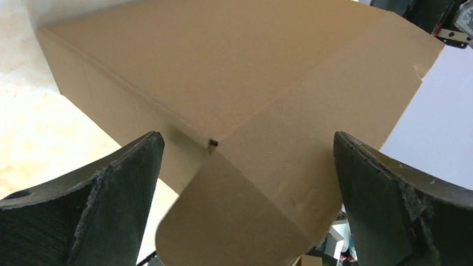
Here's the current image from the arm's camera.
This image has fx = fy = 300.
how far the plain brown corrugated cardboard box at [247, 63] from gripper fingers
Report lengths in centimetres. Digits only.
5.4
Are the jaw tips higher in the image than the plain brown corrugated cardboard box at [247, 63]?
no
